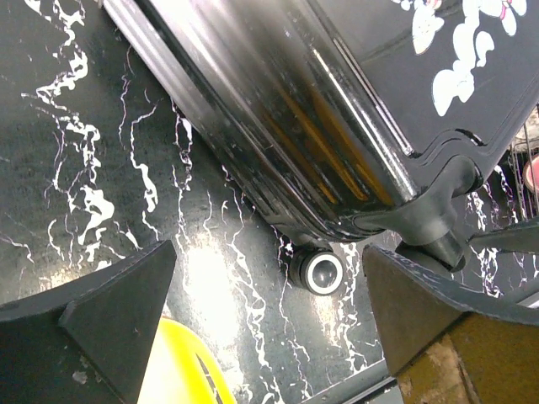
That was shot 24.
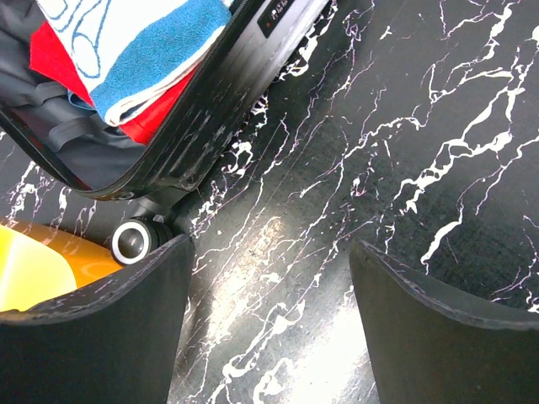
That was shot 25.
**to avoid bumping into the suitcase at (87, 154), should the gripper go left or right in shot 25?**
Right.

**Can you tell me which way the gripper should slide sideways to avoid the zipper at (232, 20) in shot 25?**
Right.

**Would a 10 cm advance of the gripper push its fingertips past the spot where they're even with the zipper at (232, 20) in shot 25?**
No.

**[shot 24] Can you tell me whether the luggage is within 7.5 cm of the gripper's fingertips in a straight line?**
No.

